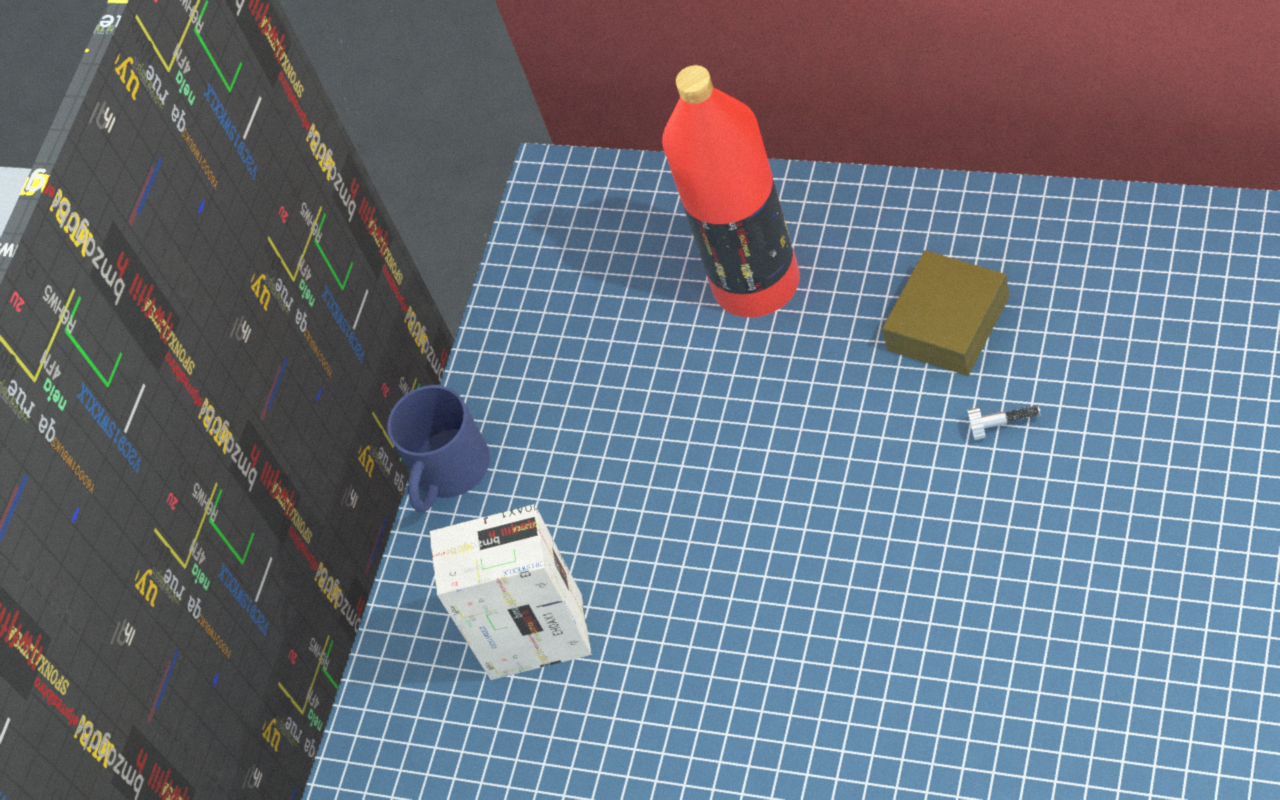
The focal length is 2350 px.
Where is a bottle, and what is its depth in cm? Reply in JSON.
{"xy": [730, 198], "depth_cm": 213.8}
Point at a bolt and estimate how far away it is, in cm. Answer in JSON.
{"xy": [997, 419], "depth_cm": 215.2}
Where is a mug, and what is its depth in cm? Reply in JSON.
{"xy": [437, 444], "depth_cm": 229.3}
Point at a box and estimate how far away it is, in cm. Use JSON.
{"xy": [510, 592], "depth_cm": 202.2}
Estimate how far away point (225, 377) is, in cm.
235.6
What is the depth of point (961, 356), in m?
2.180
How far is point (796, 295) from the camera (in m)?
2.299
